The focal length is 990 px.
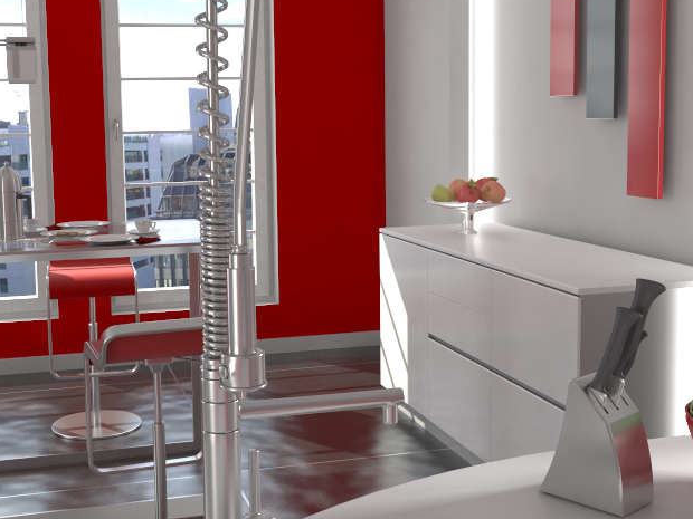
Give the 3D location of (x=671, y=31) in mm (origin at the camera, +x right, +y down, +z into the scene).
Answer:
(1205, -850, 3740)

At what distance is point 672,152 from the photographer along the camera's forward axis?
149 inches

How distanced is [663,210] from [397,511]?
274 centimetres

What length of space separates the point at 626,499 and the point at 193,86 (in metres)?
4.75

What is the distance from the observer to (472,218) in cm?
459

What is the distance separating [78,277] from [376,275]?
227cm

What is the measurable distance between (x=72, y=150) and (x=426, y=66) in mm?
2031

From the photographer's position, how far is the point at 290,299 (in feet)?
19.7

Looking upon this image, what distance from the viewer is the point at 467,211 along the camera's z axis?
178 inches

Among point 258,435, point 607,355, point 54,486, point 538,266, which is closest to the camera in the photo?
point 607,355

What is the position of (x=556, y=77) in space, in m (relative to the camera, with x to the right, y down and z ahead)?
(0.92, -0.81, 4.42)

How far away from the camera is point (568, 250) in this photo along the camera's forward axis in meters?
4.02

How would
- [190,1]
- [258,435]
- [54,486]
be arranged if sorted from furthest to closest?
[190,1]
[258,435]
[54,486]

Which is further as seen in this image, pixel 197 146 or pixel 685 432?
pixel 197 146

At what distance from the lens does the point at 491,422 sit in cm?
382

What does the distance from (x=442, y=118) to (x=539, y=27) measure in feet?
2.60

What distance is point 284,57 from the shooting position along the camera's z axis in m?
5.80

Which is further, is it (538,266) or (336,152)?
(336,152)

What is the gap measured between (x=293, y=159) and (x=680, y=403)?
310 centimetres

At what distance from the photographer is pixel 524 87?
4811mm

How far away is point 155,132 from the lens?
5739 millimetres

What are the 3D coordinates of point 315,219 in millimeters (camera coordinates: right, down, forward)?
(-187, -244, 5996)
